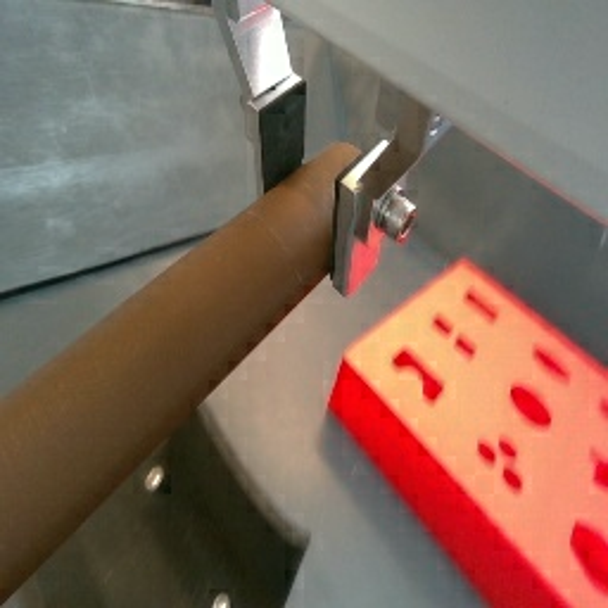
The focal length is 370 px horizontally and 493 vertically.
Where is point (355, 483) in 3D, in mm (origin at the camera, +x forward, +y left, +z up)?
(288, -45, -105)

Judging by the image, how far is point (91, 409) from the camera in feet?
0.306

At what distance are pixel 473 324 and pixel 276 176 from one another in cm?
29.5

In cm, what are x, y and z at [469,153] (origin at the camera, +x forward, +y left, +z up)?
(49.7, -23.2, 15.3)

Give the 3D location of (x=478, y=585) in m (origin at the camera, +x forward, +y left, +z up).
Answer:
(0.255, -0.126, -0.147)

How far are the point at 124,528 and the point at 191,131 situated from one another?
332 millimetres

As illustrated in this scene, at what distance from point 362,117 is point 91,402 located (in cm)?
57.8

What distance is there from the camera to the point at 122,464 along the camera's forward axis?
0.098 m

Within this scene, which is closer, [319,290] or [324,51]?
[319,290]

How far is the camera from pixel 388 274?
1.579ft

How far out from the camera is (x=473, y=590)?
0.848 ft

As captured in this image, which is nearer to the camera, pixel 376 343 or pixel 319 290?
pixel 376 343

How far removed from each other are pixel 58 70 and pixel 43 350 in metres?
0.208

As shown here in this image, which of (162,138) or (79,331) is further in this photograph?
(162,138)

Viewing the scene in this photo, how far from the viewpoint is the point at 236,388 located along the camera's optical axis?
0.318 meters

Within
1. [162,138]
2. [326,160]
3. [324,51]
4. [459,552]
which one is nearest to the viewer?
[326,160]

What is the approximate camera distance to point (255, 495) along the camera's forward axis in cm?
20.1

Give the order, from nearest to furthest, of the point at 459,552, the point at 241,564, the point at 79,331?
the point at 241,564, the point at 459,552, the point at 79,331

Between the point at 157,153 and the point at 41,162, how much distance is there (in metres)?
0.111

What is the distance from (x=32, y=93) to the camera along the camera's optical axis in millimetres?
340

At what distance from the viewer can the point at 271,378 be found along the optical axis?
0.333 metres

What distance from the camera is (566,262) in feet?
1.448

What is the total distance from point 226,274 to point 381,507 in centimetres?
22.5
